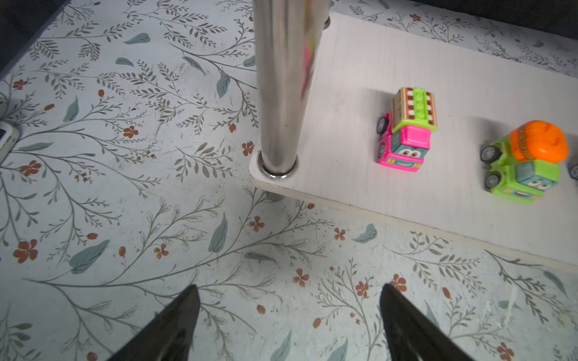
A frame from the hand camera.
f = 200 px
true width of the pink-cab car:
0.040 m
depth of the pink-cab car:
0.137 m
